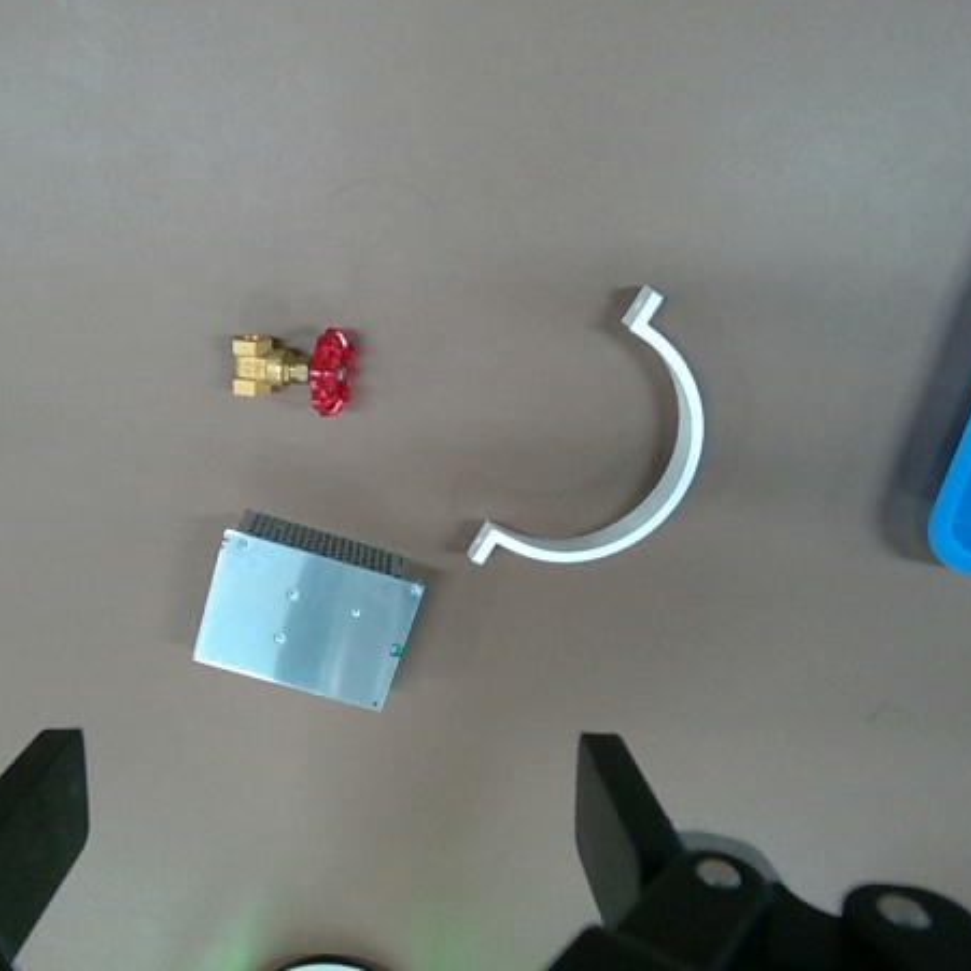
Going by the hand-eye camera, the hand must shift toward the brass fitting up.
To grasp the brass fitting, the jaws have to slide left.
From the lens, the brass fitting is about 49.8 centimeters away.
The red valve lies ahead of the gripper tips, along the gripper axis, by 32.9 centimeters.
